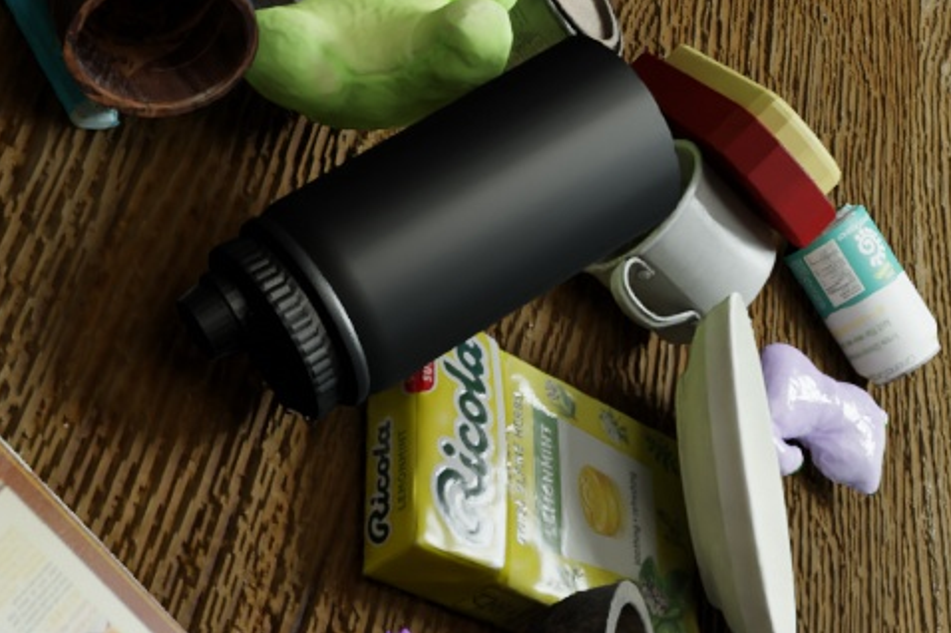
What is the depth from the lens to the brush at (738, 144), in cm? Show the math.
Edge pixels: (644, 54), (823, 233)
Physical span parallel to the image plane ≈ 13.3 cm
Apparent span = √((823 − 644)² + (233 − 54)²) = 253 px
Focal length ≈ 1830 px
Depth = focal length × physical span ÷ apparent span = 1830 × 13.3 ÷ 253 = 96.2 cm
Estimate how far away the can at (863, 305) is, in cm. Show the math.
Edge pixels: (836, 210), (931, 360)
Physical span parallel to the image plane ≈ 10.5 cm
Apparent span = √((931 − 836)² + (360 − 210)²) = 178 px
Depth = focal length × physical span ÷ apparent span = 1830 × 10.5 ÷ 178 = 107.9 cm
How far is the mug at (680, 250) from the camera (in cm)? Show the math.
Edge pixels: (735, 190), (639, 327)
Physical span parallel to the image plane ≈ 8.4 cm
Apparent span = √((735 − 639)² + (327 − 190)²) = 167 px
Depth = focal length × physical span ÷ apparent span = 1830 × 8.4 ÷ 167 = 92.0 cm
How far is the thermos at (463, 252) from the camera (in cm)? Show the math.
Edge pixels: (215, 351), (651, 93)
Physical span parallel to the image plane ≈ 20.3 cm
Apparent span = √((651 − 215)² + (351 − 93)²) = 507 px
Depth = focal length × physical span ÷ apparent span = 1830 × 20.3 ÷ 507 = 73.3 cm
